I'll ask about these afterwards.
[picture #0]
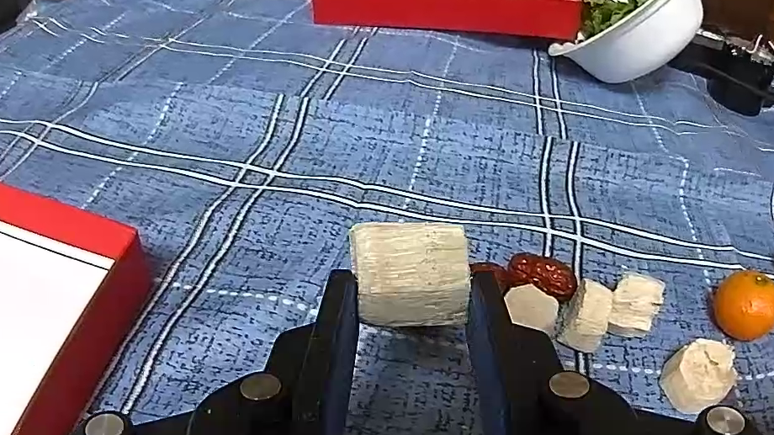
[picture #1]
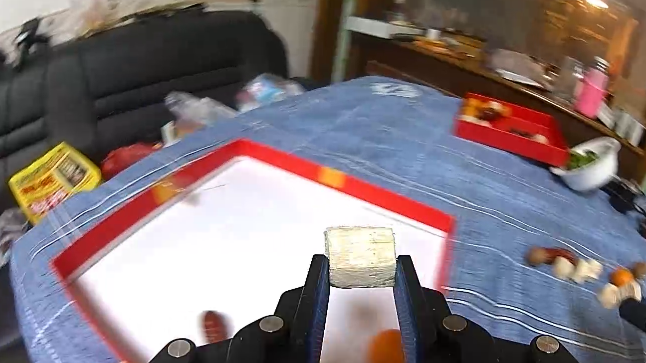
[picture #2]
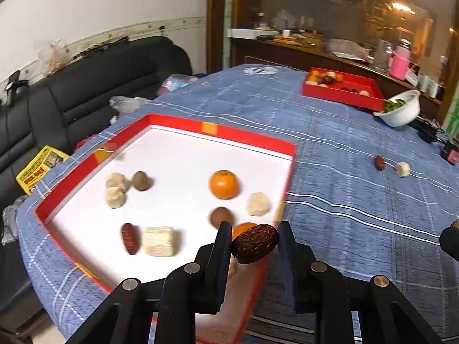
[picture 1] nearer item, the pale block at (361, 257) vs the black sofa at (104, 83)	the pale block
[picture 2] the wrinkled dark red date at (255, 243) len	3 centimeters
